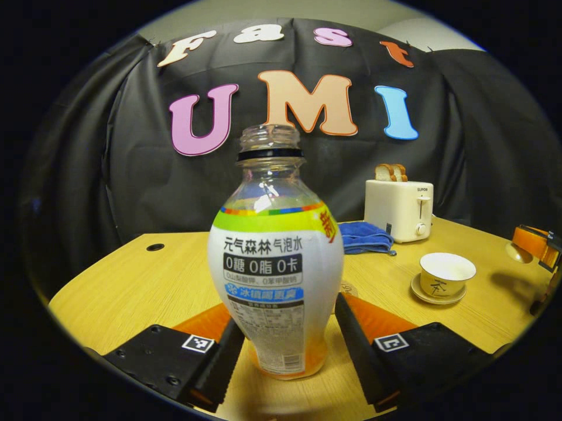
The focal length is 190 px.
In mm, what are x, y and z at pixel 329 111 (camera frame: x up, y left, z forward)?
(435, -178, 610)

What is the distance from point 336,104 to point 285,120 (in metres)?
0.22

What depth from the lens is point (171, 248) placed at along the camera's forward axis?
48.0 centimetres

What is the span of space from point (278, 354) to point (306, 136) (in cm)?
69.5

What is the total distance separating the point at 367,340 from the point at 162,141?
0.85 metres

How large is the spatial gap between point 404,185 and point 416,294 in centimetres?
31.8

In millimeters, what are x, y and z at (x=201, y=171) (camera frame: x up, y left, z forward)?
(167, 306, 656)

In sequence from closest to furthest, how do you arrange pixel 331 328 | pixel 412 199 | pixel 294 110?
pixel 331 328, pixel 412 199, pixel 294 110

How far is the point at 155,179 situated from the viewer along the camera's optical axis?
0.62 metres

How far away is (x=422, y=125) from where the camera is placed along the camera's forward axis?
0.59m

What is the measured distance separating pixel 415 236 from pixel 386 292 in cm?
26.5

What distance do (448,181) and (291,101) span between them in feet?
2.67

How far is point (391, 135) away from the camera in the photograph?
631 millimetres

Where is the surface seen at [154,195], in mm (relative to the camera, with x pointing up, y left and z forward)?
(70, 507, 629)

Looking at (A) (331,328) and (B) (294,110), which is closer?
(A) (331,328)

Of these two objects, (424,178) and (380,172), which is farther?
(424,178)

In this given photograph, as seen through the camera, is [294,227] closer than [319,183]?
Yes

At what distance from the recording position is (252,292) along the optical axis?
2.81 inches

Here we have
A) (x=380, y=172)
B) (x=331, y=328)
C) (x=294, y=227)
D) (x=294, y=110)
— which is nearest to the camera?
(x=294, y=227)

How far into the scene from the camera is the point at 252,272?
70 millimetres

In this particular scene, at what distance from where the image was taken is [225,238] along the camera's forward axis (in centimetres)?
7.7

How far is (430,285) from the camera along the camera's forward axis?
0.18 meters

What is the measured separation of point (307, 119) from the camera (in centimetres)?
61.2
